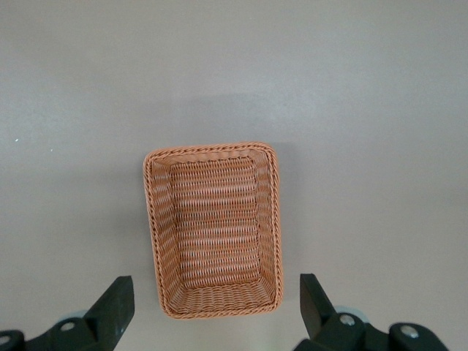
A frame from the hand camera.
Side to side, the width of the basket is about 24.1 cm.
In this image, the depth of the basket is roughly 57.8 cm.
